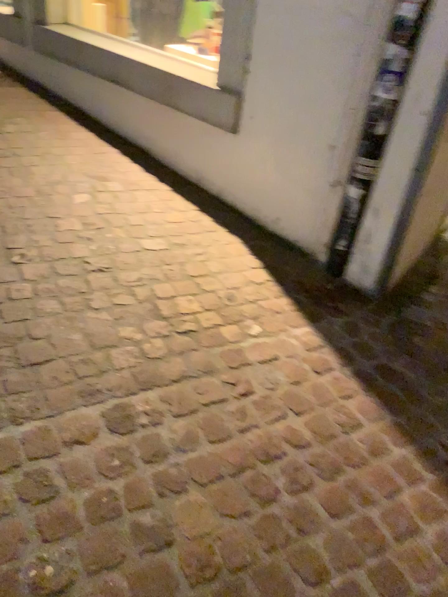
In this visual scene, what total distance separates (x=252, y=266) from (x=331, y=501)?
1168 millimetres

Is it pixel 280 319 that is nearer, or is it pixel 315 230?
pixel 280 319

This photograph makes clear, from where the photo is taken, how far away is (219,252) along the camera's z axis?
7.66 feet

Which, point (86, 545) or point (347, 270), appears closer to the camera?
point (86, 545)

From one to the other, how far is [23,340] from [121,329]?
33 cm

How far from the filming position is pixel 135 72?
2.77 metres

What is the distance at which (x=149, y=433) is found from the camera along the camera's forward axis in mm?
1434

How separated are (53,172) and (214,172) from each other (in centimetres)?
85

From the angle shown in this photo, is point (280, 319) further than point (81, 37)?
No

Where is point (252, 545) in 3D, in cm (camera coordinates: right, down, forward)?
(7, 63, 123)

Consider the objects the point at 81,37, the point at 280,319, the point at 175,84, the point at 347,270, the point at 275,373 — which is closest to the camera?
the point at 275,373

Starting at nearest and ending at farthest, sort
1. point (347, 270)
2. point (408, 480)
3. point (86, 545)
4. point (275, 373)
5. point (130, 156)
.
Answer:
point (86, 545) < point (408, 480) < point (275, 373) < point (347, 270) < point (130, 156)

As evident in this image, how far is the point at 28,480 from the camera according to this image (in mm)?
1252

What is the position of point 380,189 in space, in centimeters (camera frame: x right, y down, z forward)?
(65, -43, 204)

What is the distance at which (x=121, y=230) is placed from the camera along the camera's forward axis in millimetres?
2303

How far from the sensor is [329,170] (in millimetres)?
2168

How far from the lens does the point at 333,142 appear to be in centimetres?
211

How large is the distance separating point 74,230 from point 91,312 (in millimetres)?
567

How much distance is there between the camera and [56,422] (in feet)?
4.60

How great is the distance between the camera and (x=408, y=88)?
72.2 inches

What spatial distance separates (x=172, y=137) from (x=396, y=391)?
71.7 inches

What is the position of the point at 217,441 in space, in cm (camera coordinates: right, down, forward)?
(-2, 44, 146)

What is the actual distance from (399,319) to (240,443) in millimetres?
1078
